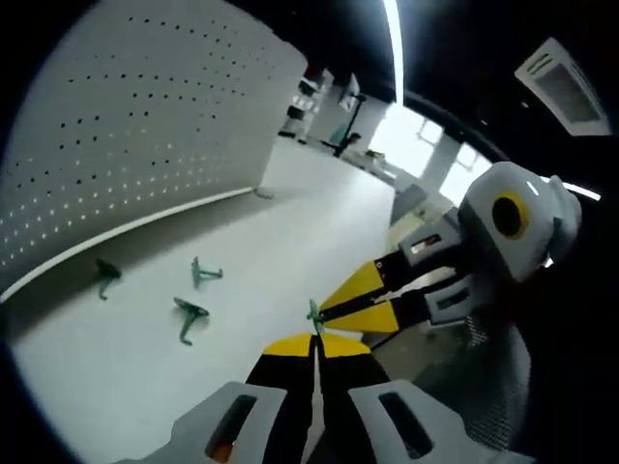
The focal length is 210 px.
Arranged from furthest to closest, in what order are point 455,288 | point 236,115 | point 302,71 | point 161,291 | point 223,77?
1. point 302,71
2. point 236,115
3. point 223,77
4. point 161,291
5. point 455,288

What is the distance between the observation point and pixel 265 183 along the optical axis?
60.0cm

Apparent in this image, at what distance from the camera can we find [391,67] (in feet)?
9.27

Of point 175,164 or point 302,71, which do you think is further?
point 302,71

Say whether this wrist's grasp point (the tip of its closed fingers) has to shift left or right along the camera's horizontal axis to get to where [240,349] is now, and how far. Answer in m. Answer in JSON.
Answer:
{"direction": "left", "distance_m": 0.073}

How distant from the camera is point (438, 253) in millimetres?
127

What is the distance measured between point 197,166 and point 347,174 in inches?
43.20

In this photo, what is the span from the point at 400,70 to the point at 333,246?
378.8cm

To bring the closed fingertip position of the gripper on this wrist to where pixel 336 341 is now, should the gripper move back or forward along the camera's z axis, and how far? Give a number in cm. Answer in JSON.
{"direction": "back", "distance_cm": 3.5}

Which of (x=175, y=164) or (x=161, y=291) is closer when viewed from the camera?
(x=161, y=291)

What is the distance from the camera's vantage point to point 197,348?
16.2cm

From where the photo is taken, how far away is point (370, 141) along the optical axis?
473.3 centimetres

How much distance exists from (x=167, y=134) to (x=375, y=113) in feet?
18.04

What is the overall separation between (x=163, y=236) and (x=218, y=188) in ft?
0.57

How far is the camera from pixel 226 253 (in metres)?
0.29

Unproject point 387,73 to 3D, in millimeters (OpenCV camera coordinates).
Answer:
(1601, -3474, 3163)

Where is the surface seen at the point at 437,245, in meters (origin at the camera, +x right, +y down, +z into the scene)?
(0.090, 0.006, 0.129)

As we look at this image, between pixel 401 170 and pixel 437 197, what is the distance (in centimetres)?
117.1

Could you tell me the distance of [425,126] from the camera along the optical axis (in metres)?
4.15

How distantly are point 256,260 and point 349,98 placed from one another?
2.09m

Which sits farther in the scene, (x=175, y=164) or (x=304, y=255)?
(x=304, y=255)

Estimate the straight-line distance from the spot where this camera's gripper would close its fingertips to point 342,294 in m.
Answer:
0.03

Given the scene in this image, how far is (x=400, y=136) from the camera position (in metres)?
4.48

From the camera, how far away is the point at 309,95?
3486mm

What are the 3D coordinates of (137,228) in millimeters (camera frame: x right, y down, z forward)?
(-281, -12, 243)

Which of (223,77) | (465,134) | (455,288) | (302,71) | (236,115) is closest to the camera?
(455,288)

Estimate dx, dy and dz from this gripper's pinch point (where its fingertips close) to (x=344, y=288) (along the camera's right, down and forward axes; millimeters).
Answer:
(24, -16, 7)
